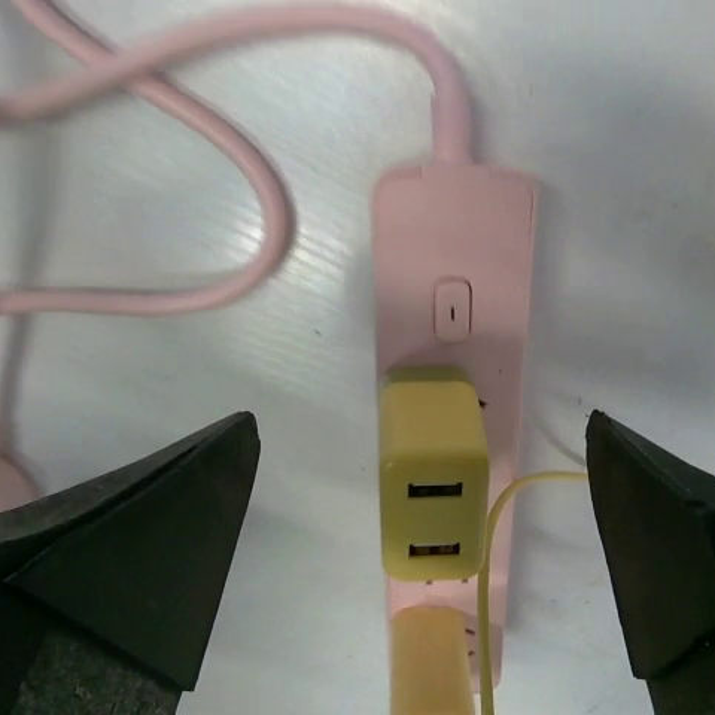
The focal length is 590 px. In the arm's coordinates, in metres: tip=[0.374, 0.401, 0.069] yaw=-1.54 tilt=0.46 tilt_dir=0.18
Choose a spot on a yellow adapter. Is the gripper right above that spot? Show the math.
Yellow adapter: pixel (435, 468)
Where the gripper would land: (418, 427)
Gap right in the picture ≈ 0.006 m
Gap up in the picture ≈ 0.000 m
Picture right, in the arm's axes = (cos(yaw), sin(yaw)) = (cos(-1.54), sin(-1.54)) = (0.031, -1.000)
Picture up, in the arm's axes = (-sin(yaw), cos(yaw)) = (1.000, 0.031)
Move = gap right × picture right + gap up × picture up = 0.006 × (0.031, -1.000) + 0.000 × (1.000, 0.031) = (0.000, -0.006) m
Goal = tip + move = (0.374, 0.401) + (0.000, -0.006) = (0.374, 0.395) m
Length of the move = √(0.000² + (-0.006)²) = 0.006 m
Lined up (within 0.02 m)? 0.006 < 0.02, so yes
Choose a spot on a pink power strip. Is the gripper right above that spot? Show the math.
Pink power strip: pixel (452, 222)
Where the gripper would land: (418, 427)
Gap right in the picture ≈ 0.006 m
Gap up in the picture ≈ 0.047 m
Picture right, in the arm's axes = (cos(yaw), sin(yaw)) = (cos(-1.54), sin(-1.54)) = (0.031, -1.000)
Picture up, in the arm's axes = (-sin(yaw), cos(yaw)) = (1.000, 0.031)
Move = gap right × picture right + gap up × picture up = 0.006 × (0.031, -1.000) + 0.047 × (1.000, 0.031) = (0.047, -0.005) m
Goal = tip + move = (0.374, 0.401) + (0.047, -0.005) = (0.421, 0.396) m
Length of the move = √(0.047² + (-0.005)²) = 0.047 m
Lined up (within 0.02 m)? 0.047 ≥ 0.02, so no
